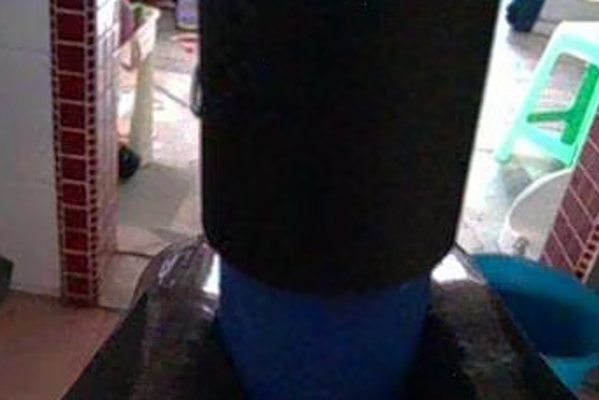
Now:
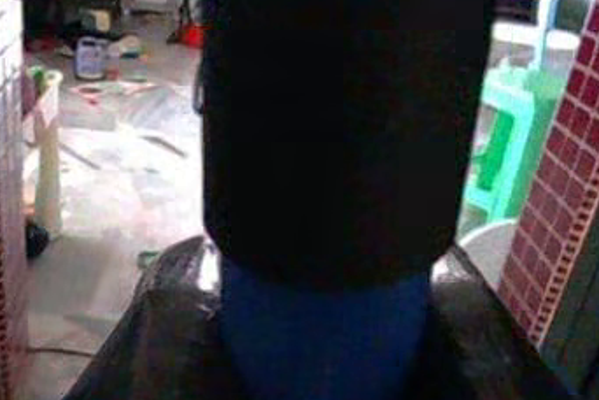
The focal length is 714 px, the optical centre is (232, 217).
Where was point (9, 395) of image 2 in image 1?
[96, 284]
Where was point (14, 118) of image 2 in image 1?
[112, 36]
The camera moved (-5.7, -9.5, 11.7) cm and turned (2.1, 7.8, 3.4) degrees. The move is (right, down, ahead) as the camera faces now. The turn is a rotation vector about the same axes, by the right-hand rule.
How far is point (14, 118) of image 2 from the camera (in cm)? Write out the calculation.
Same point in image 1: (112, 36)
Lens distortion: small
With the camera's turn undone = (112, 36) rotated by (-2.1, -7.8, -3.4) degrees = (0, 69)
Shift in y = 69 - 118 = -49 px
Pixels from centre = 69 - 217 = -148 px
Depth = (focal length * move down - pixels from centre * move ahead) / shift = (714 * (-9.5) - (-148) * 11.7) / (-49) = (-6783 - (-1731.6)) / (-49) = -5051.4 / (-49) = 103.1 cm
